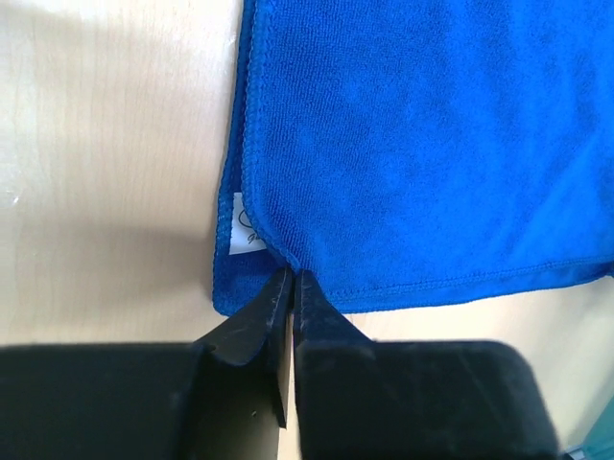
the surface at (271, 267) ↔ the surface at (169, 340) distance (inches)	2.0
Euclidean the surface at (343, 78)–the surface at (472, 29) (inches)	2.4
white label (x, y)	(243, 225)
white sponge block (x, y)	not found
